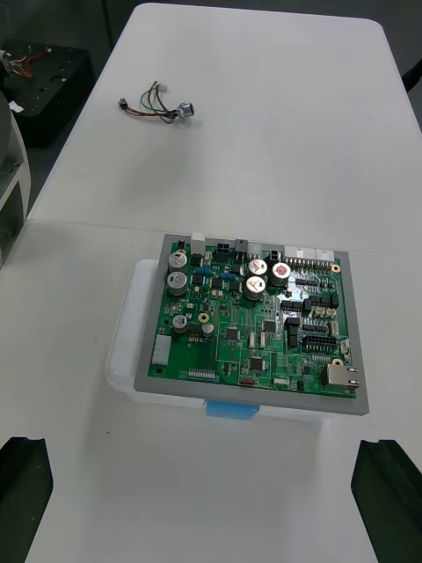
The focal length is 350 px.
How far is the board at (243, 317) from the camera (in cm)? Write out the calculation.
Actual size ≈ 17.3 cm
Endpoints: (160, 307), (348, 330)
Size in pixels = √((348 - 160)² + (330 - 307)²) = 189 px
Distance = focal length · actual size / size in pixels = 350 · 17.3 / 189 = 32.0 cm
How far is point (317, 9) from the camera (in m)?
2.731
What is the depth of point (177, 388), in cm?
28.3
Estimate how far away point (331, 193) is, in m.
0.613
